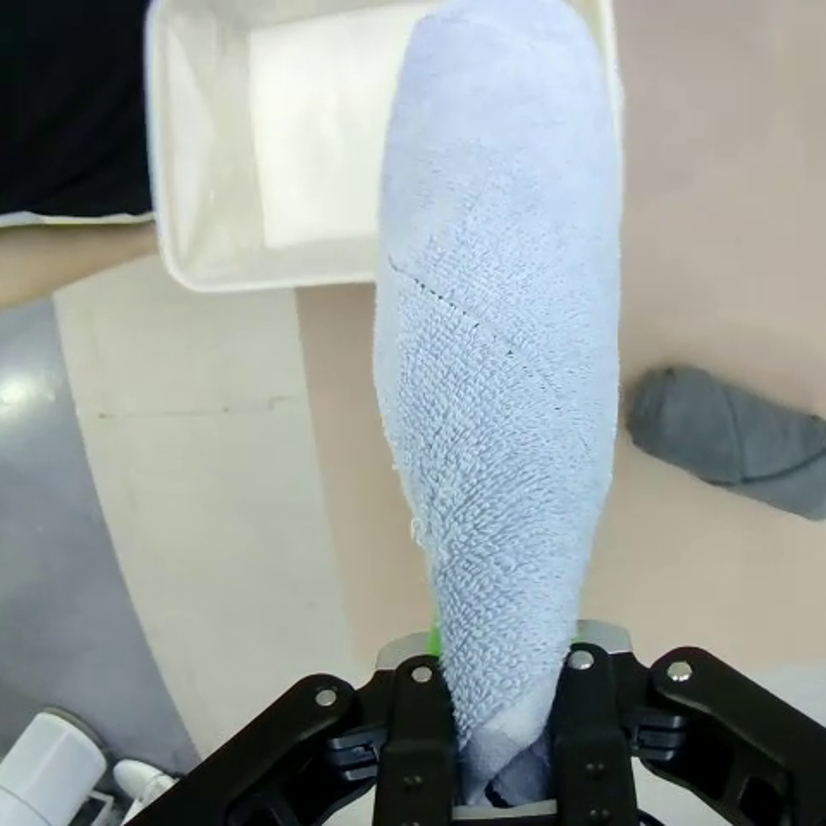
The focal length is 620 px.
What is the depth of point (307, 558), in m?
1.672
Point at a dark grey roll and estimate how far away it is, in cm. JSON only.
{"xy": [751, 446], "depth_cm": 43.3}
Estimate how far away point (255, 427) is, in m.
1.542
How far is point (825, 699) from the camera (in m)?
1.701
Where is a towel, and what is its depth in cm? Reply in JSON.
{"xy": [501, 176], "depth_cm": 12.7}
